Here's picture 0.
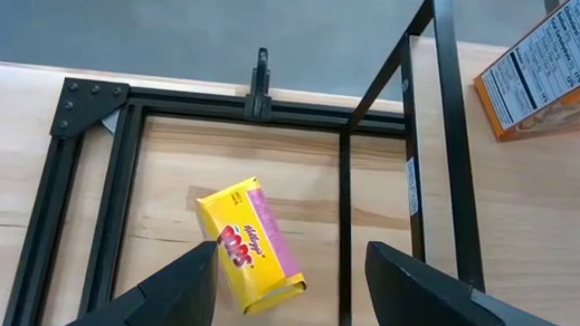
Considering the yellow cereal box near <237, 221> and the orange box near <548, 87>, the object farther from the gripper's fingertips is the orange box.
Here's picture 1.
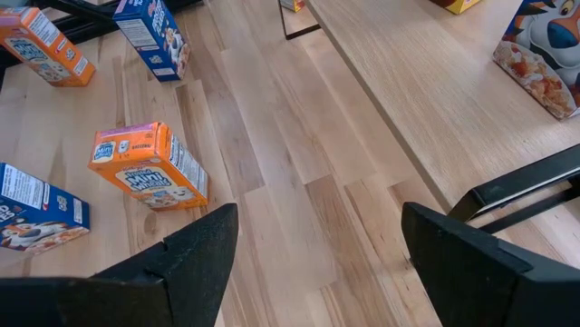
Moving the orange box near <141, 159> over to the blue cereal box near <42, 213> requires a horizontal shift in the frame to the left.
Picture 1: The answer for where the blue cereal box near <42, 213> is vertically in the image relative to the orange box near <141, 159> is down.
